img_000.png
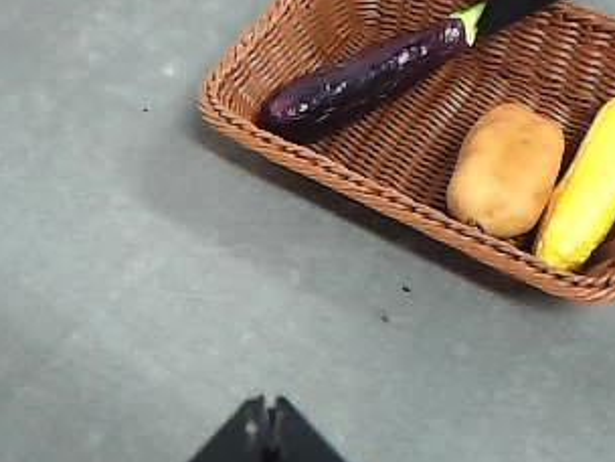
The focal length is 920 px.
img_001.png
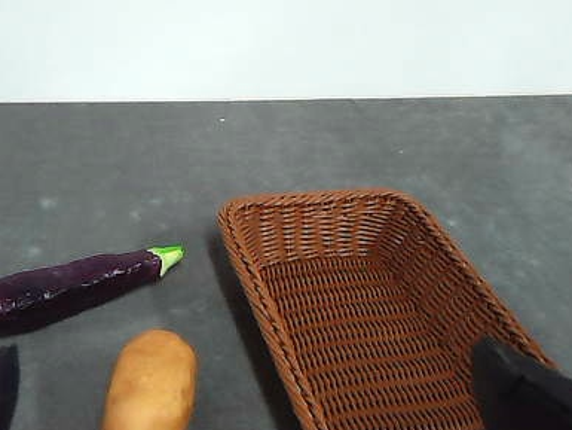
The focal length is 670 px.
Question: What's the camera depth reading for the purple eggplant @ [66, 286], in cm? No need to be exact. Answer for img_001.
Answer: Its depth is about 50 cm.

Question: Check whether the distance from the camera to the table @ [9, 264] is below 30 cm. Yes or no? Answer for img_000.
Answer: no

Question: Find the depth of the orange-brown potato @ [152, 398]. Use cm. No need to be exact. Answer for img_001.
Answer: Estimated at 41 cm.

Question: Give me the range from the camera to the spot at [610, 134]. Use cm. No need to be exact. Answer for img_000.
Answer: The camera is 56 cm from the spot at [610, 134].

